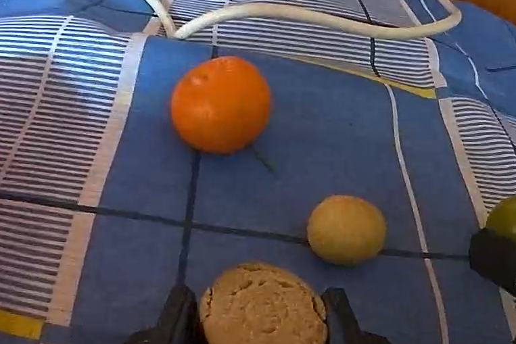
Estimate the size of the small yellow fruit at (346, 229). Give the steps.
Physical size ≈ 2.5 cm
Opposite edges: (346, 194), (346, 265)
Size in the image = 265 - 194 = 71 px
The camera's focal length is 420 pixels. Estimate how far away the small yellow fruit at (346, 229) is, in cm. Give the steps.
Depth = focal length × physical size / size in the image = 420 × 2.5 / 71 = 14.8 cm
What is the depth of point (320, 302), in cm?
10.7
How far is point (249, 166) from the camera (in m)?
0.170
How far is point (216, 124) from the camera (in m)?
0.155
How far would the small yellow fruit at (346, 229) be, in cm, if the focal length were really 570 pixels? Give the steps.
Depth = focal length × physical size / size in the image = 570 × 2.5 / 71 = 20.1 cm
